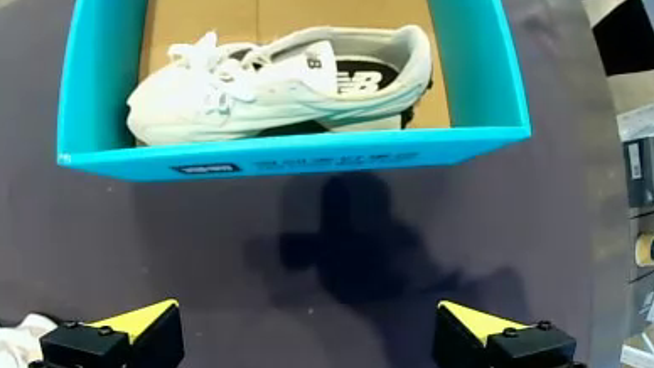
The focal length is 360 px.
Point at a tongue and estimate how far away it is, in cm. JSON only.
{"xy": [310, 66], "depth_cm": 27.7}
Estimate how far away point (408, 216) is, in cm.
36.7
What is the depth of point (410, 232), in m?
0.365
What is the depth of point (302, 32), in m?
0.275
